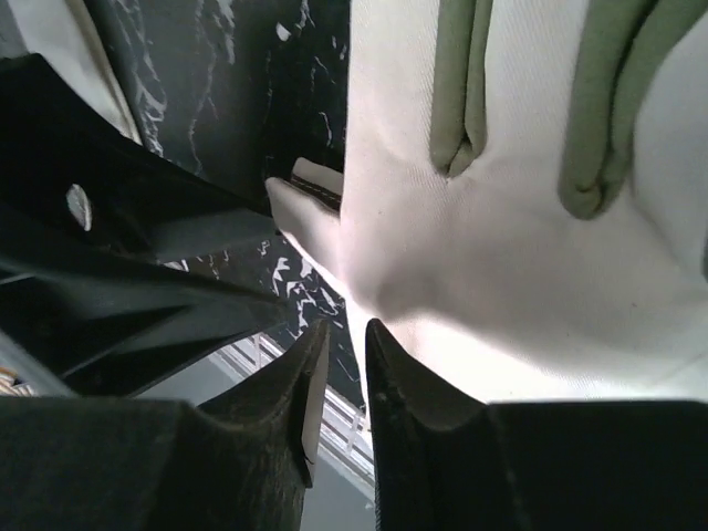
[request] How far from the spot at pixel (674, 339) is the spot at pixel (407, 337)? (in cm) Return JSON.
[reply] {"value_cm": 7.9}
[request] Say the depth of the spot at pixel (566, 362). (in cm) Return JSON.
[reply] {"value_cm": 12.4}
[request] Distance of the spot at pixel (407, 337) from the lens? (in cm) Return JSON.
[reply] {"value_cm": 15.6}
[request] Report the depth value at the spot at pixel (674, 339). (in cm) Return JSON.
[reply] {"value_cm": 10.3}
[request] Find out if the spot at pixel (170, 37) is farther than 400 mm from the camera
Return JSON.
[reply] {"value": false}
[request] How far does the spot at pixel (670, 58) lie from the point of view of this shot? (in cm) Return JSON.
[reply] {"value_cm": 7.6}
